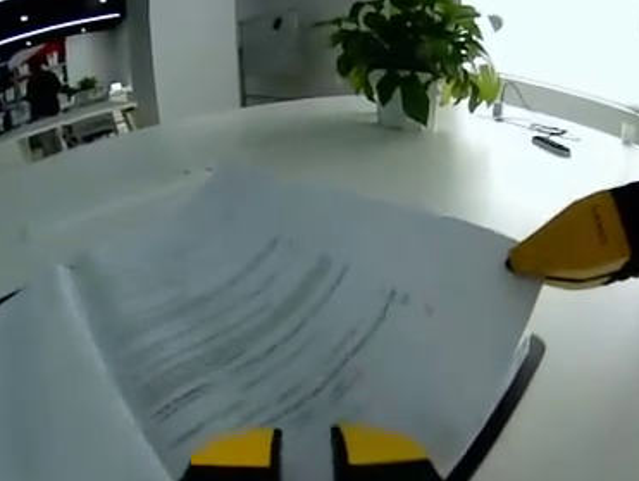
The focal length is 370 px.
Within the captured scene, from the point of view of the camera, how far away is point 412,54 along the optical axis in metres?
0.61

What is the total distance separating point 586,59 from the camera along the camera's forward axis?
1.47m

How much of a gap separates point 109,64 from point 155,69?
13.679 ft

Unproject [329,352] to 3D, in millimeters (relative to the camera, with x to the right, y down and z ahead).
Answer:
(5, 55, 174)

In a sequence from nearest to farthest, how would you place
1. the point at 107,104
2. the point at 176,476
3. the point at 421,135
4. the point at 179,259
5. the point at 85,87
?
the point at 176,476
the point at 179,259
the point at 421,135
the point at 107,104
the point at 85,87

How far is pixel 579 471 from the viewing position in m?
0.11

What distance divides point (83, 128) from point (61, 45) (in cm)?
289.3

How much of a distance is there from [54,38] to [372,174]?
667.6 cm

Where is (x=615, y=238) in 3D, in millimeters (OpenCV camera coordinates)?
(101, -2, 93)

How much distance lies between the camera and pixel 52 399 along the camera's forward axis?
139 mm

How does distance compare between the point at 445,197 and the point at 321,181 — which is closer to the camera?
the point at 445,197

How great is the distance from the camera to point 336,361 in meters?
0.17

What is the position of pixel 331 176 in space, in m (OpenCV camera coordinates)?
(0.015, -0.080, 0.450)

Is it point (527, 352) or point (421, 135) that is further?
point (421, 135)

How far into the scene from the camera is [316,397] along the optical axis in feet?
0.50

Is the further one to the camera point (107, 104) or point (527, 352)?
point (107, 104)

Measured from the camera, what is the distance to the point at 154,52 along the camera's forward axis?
2.20m

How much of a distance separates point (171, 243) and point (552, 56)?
7.522 feet

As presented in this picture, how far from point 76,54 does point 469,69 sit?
6.48 meters

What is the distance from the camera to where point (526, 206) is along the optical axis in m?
0.38

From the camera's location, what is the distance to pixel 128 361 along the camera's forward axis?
0.546 ft

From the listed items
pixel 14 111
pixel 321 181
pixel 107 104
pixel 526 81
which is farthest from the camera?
pixel 14 111

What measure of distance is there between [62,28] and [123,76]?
1.55 metres
